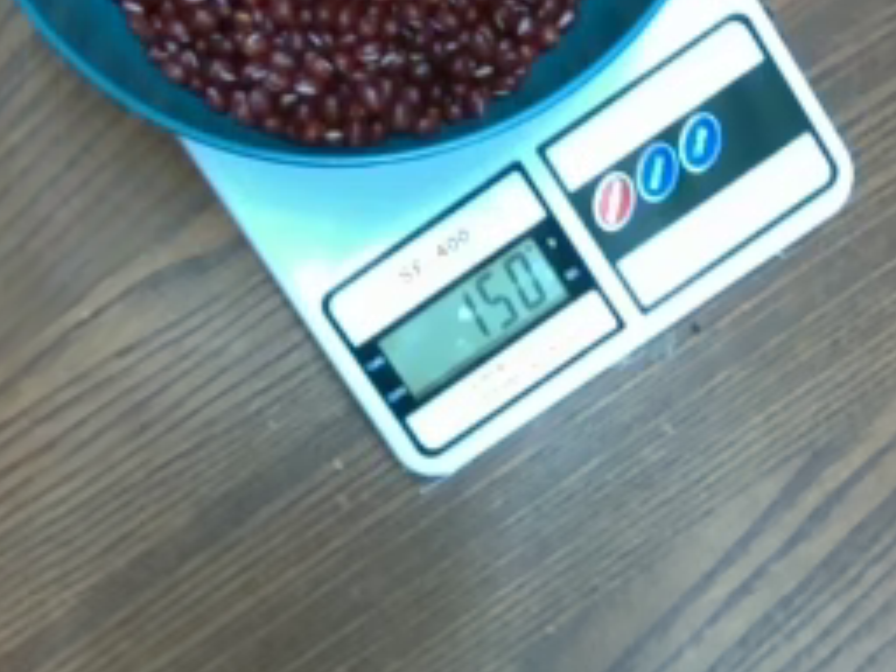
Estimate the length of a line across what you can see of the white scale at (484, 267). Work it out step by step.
True span ≈ 15.3 cm
Edge pixels: (305, 320), (765, 13)
Apparent span = √((765 − 305)² + (320 − 13)²) = 553 px
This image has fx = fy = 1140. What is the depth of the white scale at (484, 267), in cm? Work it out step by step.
Distance from the camera = focal length × true span / apparent span = 1140 × 15.3 / 553 = 31.5 cm
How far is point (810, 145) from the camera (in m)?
0.317
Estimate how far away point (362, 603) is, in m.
0.344
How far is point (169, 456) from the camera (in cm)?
34.4
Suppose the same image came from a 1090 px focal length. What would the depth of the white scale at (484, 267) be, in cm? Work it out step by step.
Distance from the camera = focal length × true span / apparent span = 1090 × 15.3 / 553 = 30.2 cm
